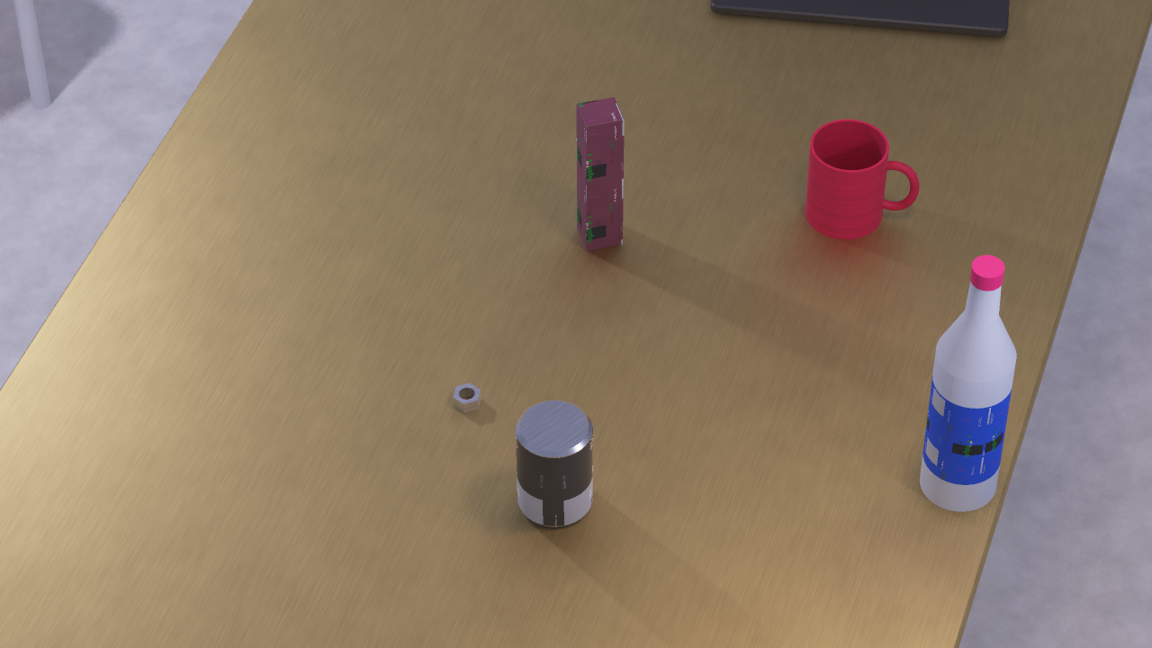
Query: What is the direct line distance between the mug at (x=851, y=179) and the box at (x=599, y=173), in feet? Digits only.
Result: 0.9
Query: Compute the depth of the nut at (x=466, y=392) in camera coordinates. In feet, please. Digits only.
Result: 9.7
Query: Give the 3D distance separating the nut at (x=466, y=392) and the can at (x=554, y=463). In feet, please. Digits only.
Result: 0.7
Query: please estimate depth for the spot at (x=615, y=146)
In feet, please. Digits only.
Result: 9.8
